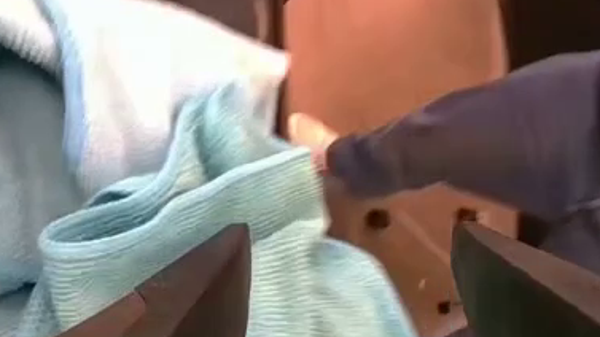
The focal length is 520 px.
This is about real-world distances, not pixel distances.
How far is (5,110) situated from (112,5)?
0.06 meters

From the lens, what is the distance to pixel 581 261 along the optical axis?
28.13 inches

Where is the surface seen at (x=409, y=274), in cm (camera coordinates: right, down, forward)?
(32.9, 31.5, 154.3)

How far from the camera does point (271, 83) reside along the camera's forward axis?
0.23m

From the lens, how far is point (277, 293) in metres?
0.15

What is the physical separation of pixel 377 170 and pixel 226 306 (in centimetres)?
110.0

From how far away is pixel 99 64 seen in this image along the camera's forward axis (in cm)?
16.7

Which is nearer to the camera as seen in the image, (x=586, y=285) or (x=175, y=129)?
(x=586, y=285)

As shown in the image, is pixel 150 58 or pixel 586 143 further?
pixel 586 143

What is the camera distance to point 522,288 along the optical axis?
7.8cm

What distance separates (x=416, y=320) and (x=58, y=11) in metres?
1.49

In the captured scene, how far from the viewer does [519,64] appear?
2.04 metres

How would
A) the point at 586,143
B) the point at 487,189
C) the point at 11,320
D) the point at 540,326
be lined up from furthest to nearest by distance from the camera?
the point at 487,189 → the point at 586,143 → the point at 11,320 → the point at 540,326

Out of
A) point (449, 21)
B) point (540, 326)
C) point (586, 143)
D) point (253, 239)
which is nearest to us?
point (540, 326)

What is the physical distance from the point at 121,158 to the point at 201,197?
0.094ft

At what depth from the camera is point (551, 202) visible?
0.76m

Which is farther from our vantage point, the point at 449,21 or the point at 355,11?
the point at 449,21

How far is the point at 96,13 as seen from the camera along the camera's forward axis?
178 mm

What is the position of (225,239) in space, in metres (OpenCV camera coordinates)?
(-0.014, 0.013, 0.095)

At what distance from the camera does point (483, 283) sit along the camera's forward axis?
90 millimetres

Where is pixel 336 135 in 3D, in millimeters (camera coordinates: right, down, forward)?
(106, -95, 1496)

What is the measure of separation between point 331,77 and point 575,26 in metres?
0.97

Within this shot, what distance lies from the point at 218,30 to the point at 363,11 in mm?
1633
